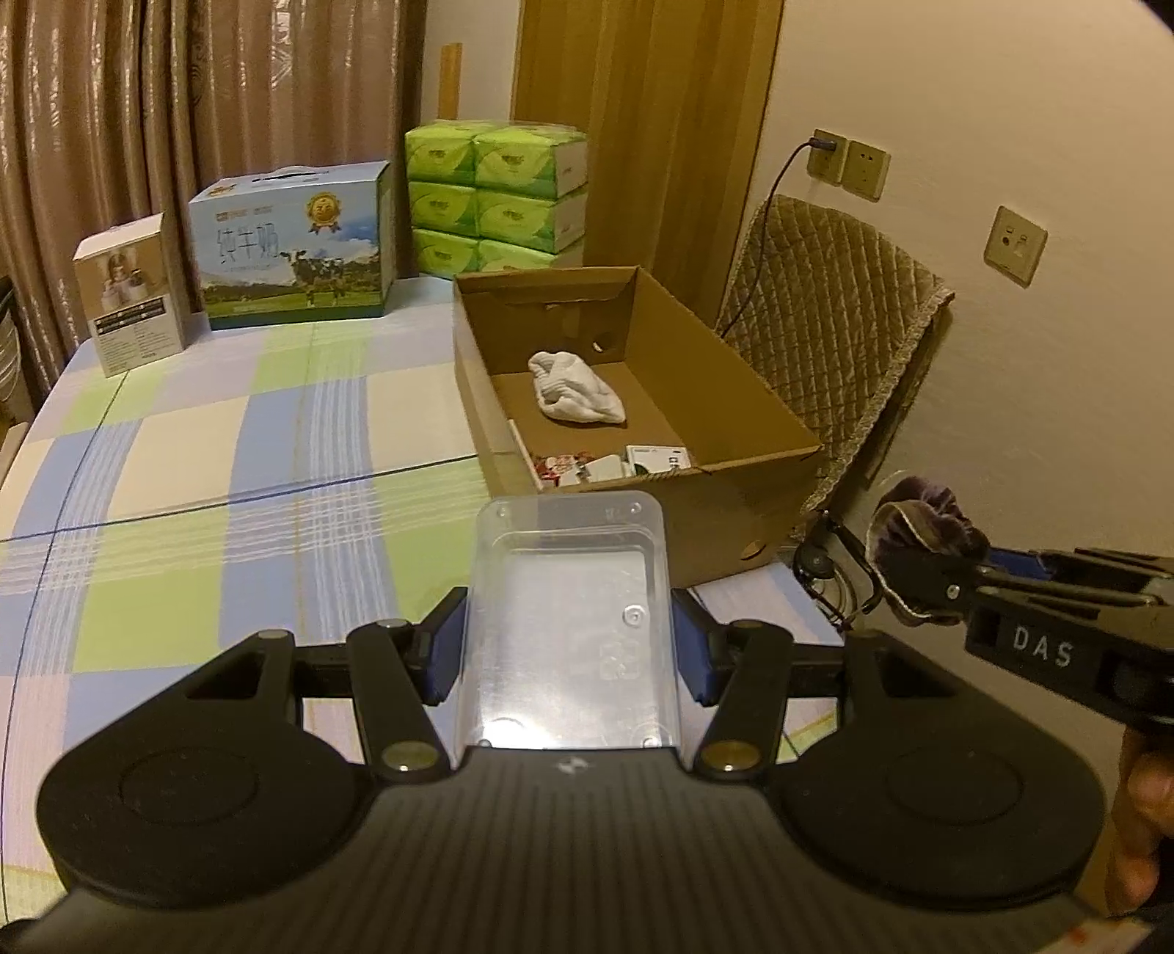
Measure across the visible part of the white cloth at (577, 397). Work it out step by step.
Real span ≈ 7.3 cm
Edge pixels: (577, 355), (577, 423)
Span in pixels = 423 - 355 = 68 px
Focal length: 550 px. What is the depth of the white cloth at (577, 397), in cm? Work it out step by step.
Distance from the camera = focal length * real span / span in pixels = 550 * 7.3 / 68 = 59.0 cm
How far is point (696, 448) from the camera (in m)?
0.540
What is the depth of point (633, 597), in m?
0.138
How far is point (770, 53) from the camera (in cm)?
76.6
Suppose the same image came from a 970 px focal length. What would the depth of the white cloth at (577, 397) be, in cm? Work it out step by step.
Distance from the camera = focal length * real span / span in pixels = 970 * 7.3 / 68 = 104.1 cm
